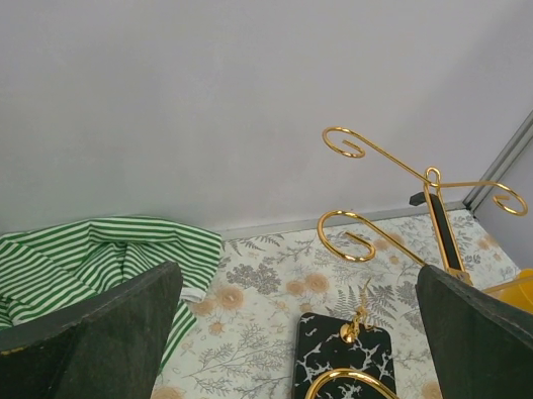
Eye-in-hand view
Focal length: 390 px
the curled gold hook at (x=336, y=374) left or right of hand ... Right
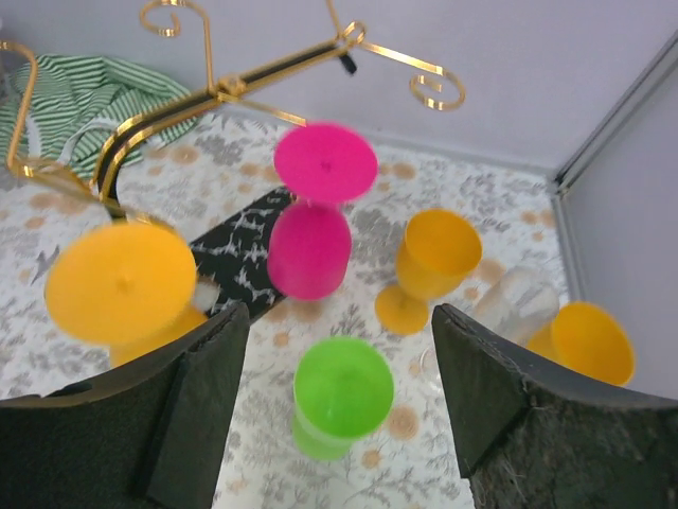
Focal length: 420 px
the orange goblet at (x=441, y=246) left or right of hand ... Right
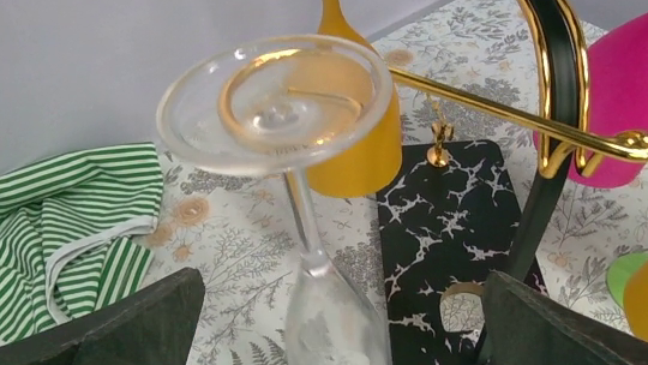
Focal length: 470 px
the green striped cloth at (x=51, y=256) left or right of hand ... Left
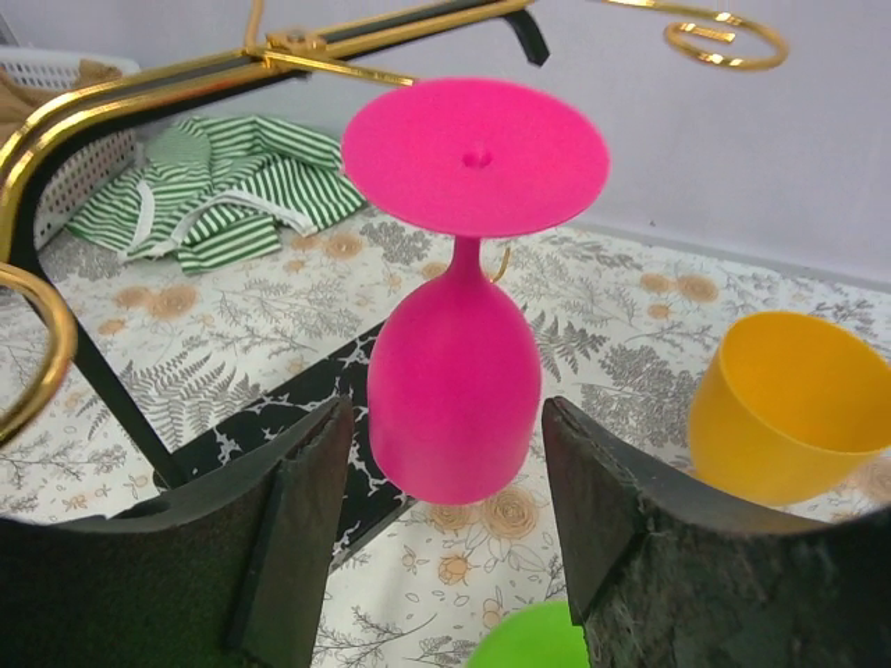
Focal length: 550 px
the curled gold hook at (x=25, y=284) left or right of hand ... Left
